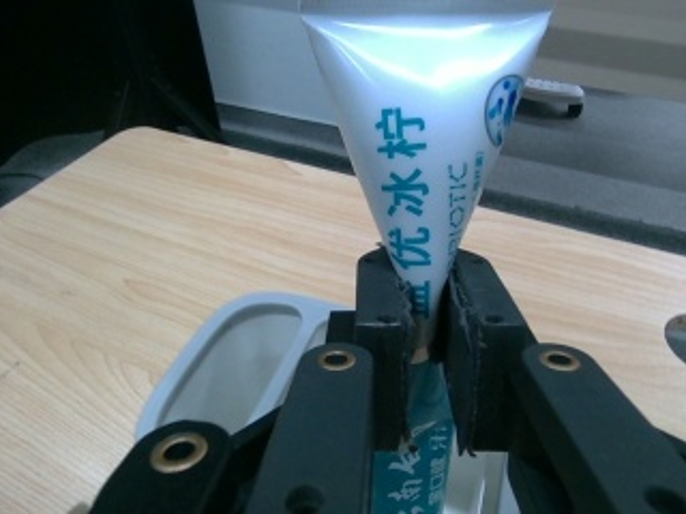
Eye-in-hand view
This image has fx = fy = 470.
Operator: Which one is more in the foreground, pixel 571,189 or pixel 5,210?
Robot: pixel 5,210
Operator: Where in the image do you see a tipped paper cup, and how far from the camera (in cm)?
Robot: no tipped paper cup in view
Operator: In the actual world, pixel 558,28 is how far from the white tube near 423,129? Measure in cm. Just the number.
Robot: 123.7
